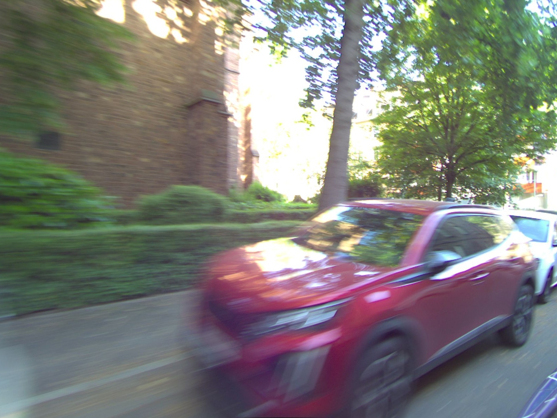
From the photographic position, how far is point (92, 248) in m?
4.53

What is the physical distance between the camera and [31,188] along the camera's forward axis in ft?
15.8

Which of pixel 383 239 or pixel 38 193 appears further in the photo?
pixel 38 193

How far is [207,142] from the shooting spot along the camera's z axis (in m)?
12.8

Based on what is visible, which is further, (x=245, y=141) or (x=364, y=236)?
(x=245, y=141)

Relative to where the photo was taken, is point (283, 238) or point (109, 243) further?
point (109, 243)

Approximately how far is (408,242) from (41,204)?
5058mm

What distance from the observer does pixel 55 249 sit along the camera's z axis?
4.32 meters

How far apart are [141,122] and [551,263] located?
1217cm

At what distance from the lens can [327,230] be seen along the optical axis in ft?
11.3

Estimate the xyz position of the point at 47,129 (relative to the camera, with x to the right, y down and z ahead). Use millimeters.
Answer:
(-7063, -2336, 10607)

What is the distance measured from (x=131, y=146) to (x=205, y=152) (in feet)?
8.43

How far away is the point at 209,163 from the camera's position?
42.1ft

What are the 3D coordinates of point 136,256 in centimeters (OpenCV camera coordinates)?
(-199, 64, 490)

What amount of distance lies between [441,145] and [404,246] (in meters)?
13.4

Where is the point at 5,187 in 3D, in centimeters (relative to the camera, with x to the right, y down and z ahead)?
(-349, -27, 444)

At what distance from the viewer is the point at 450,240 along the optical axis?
138 inches

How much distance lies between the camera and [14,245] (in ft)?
13.2

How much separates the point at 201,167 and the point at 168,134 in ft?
6.12

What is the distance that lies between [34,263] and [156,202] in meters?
2.62

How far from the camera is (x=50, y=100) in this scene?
5.60 m

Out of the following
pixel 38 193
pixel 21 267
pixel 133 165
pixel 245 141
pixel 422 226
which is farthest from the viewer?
pixel 245 141

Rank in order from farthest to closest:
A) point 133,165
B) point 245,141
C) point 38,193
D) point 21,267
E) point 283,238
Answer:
point 245,141
point 133,165
point 38,193
point 21,267
point 283,238
